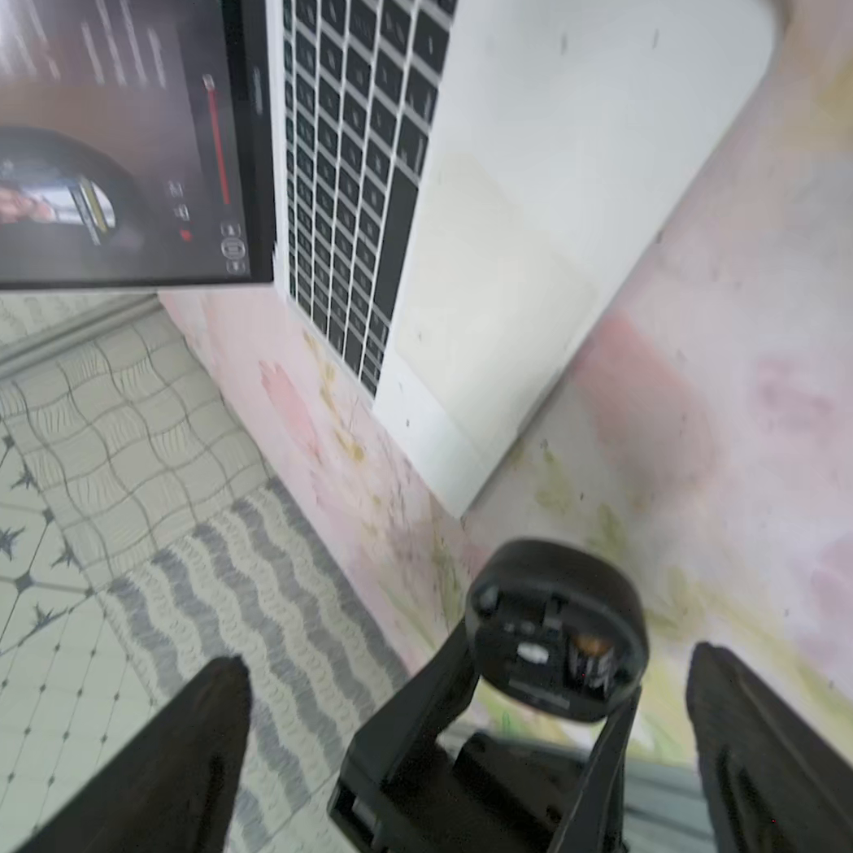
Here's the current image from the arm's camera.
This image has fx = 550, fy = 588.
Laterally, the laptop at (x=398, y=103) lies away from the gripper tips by 2.8 cm to the left.
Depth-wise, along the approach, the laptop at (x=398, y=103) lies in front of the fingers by 17.5 cm.
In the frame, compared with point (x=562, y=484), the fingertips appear lower.
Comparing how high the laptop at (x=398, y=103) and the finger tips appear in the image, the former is higher.
